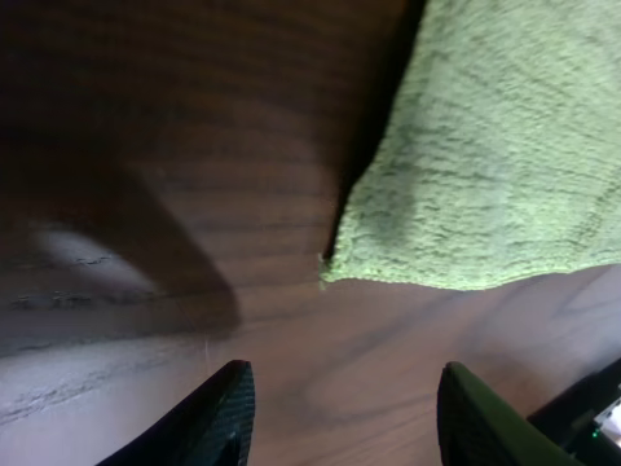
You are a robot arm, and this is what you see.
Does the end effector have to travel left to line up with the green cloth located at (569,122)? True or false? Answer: false
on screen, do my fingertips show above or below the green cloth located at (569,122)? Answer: below
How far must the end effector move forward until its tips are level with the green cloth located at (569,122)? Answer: 6.7 centimetres
